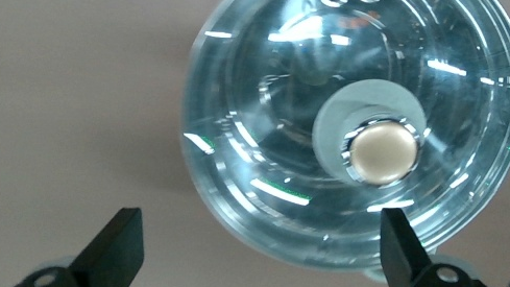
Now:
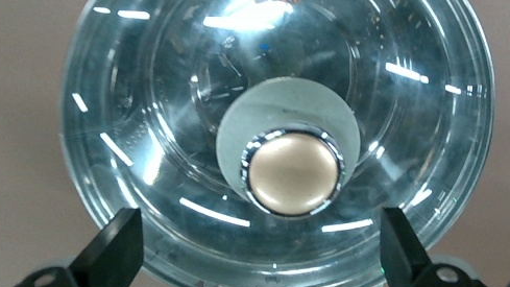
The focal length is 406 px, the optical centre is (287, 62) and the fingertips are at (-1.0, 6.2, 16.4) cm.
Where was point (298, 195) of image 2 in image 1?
[388, 169]
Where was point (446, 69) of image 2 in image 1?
[482, 64]
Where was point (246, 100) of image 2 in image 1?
[338, 98]
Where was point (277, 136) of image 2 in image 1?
[370, 124]
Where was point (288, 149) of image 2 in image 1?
[379, 134]
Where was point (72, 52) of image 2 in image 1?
[193, 67]
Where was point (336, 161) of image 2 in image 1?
[415, 141]
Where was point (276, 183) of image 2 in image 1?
[371, 160]
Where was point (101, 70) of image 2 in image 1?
[208, 81]
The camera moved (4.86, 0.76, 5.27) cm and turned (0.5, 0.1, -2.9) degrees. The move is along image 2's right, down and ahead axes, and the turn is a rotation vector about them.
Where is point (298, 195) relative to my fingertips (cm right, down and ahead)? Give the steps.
In image 1: (388, 169)
Lens distortion: small
With the camera's turn undone = (388, 169) rotated by (-0.5, -0.1, 2.9) degrees = (382, 178)
Shift in x = 382 − 298 = 84 px
Pixels from centre = 382 − 287 = 95 px
Depth = (focal length × move right − pixels from centre × move ahead) ÷ shift = (406 × 4.86 − 95 × 5.27) ÷ 84 = (1973.16 − 500.65) ÷ 84 = 1472.51 ÷ 84 = 17.5 cm
Right of the camera = (x − centre x) × depth ÷ focal length = (298 − 287) × 17.5 ÷ 406 = 0.5 cm
Down from the camera = (y − centre y) × depth ÷ focal length = (195 − 62) × 17.5 ÷ 406 = 5.7 cm
From the fingertips = (right, down, depth) − fingertips = (0.5, 5.7, 17.5) − (-1.0, 6.2, 16.4) = (1.5, -0.5, 1.1) cm
Between the fingers? maybe
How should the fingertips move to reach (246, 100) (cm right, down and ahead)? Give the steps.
In image 1: (338, 98)
Lens distortion: small
With the camera's turn undone = (338, 98) rotated by (-0.5, -0.1, 2.9) degrees = (335, 104)
Shift in x = 335 − 246 = 89 px
Pixels from centre = 335 − 287 = 48 px
Depth = (focal length × move right − pixels from centre × move ahead) ÷ shift = (406 × 4.86 − 48 × 5.27) ÷ 89 = (1973.16 − 252.96) ÷ 89 = 1720.2 ÷ 89 = 19.3 cm
Right of the camera = (x − centre x) × depth ÷ focal length = (246 − 287) × 19.3 ÷ 406 = -1.9 cm
Down from the camera = (y − centre y) × depth ÷ focal length = (100 − 62) × 19.3 ÷ 406 = 1.8 cm
From the fingertips = (right, down, depth) − fingertips = (-1.9, 1.8, 19.3) − (-1.0, 6.2, 16.4) = (-0.9, -4.4, 2.9) cm
Between the fingers? no
